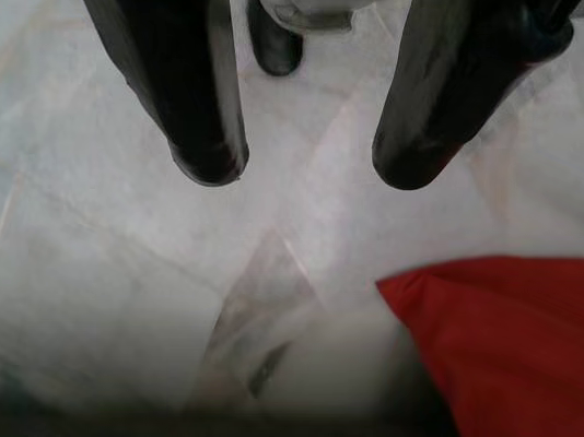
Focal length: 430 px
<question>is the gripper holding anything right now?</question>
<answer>no, nothing</answer>
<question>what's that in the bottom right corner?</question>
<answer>it's something red that looks like fabric, with a pointed corner.</answer>
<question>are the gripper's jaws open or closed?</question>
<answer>open</answer>
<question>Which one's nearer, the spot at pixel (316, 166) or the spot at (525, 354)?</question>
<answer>the spot at (525, 354)</answer>
